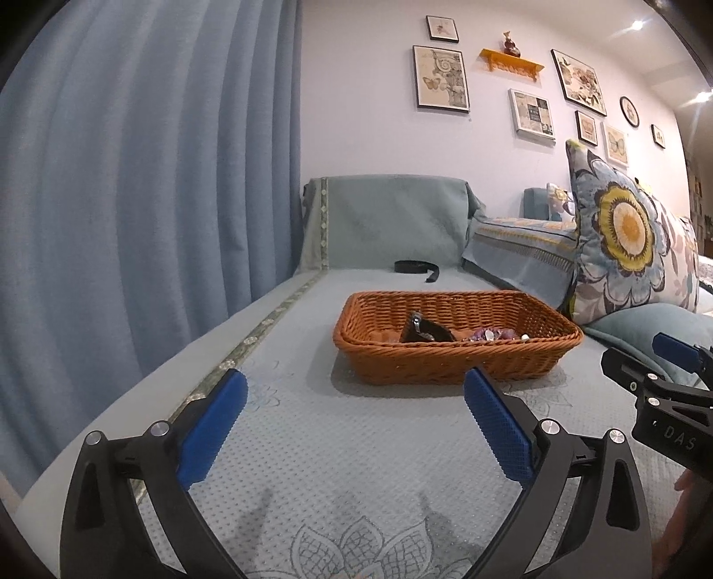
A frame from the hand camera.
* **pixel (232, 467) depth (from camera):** 0.169 meters
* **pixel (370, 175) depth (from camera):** 1.231 meters
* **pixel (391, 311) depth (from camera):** 0.421 meters
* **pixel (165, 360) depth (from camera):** 0.449 meters
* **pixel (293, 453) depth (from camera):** 0.190 meters
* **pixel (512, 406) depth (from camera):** 0.074 meters
